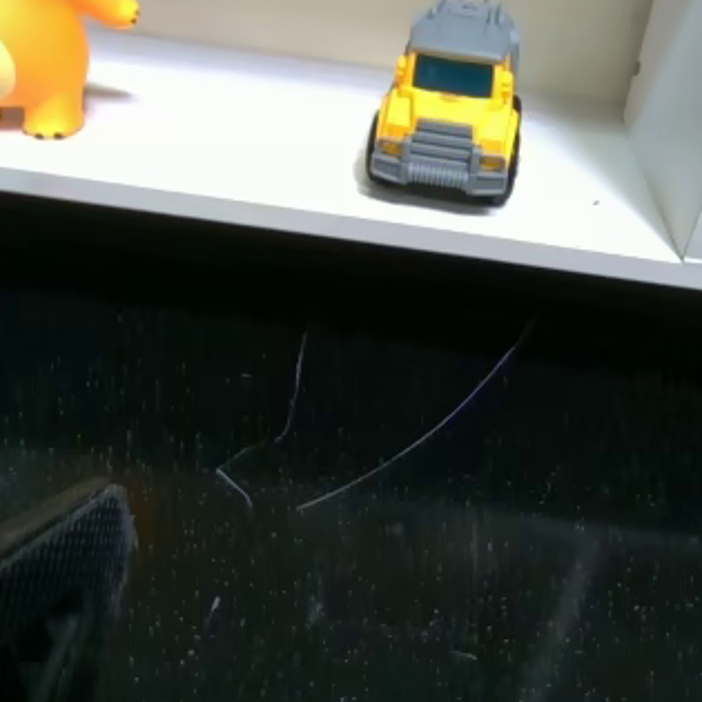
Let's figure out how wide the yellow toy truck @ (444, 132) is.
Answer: about 5.6 centimeters
